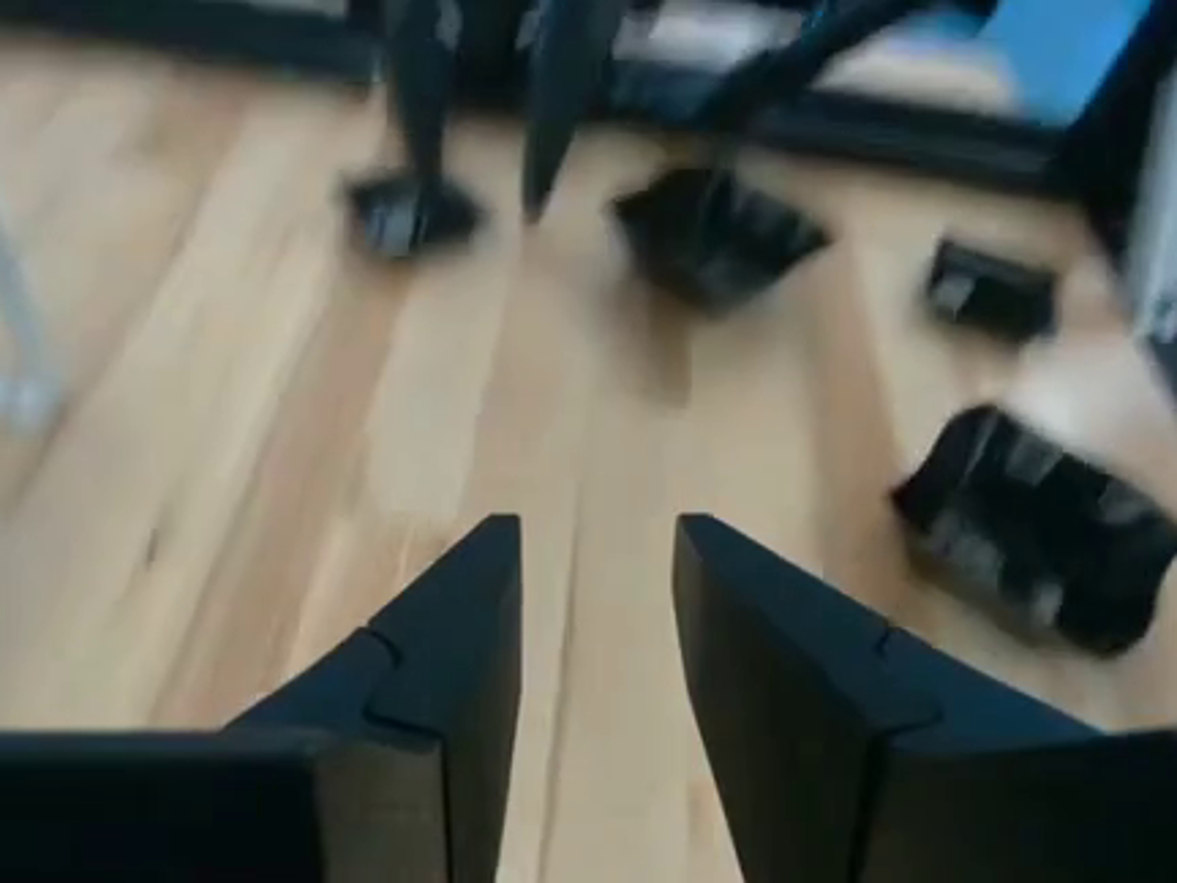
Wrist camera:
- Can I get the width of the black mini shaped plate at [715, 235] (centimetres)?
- about 7.7 centimetres
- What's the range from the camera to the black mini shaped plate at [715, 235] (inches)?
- about 17.5 inches
